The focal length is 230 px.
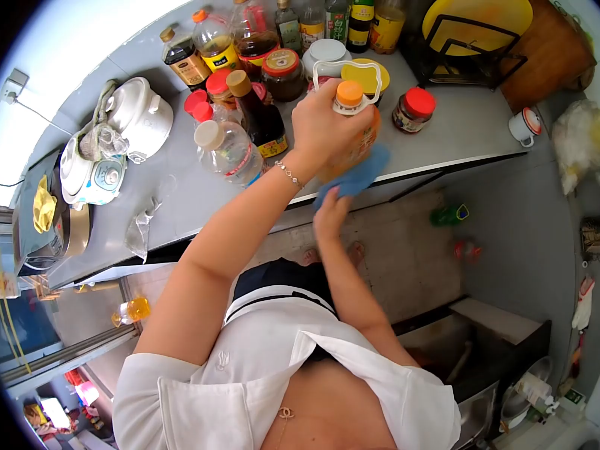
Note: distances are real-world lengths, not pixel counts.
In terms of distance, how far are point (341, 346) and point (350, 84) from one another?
278mm

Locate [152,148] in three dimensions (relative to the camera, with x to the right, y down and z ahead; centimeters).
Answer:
(-43.7, -22.1, 55.0)

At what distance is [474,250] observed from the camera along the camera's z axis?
93.0 centimetres

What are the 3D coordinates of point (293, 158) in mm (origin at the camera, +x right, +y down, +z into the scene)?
(-9, -78, 263)

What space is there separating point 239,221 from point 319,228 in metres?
0.189

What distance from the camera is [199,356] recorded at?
0.185m

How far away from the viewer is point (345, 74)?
401 millimetres

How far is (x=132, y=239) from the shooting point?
1.894 feet

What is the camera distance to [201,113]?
340mm

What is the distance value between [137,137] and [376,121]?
58.5 centimetres

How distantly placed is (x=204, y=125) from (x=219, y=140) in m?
0.032

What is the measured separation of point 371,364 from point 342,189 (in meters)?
0.294

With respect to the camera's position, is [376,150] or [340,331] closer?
[340,331]

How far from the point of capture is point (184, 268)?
0.796 ft

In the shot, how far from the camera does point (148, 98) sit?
431 mm

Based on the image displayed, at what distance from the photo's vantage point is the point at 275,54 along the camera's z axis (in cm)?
42.4

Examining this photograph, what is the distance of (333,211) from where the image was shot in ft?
1.344

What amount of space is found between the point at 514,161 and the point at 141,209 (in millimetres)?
1319

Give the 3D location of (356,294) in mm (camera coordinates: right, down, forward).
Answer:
(95, 119, 376)

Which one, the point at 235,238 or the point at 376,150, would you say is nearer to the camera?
the point at 235,238
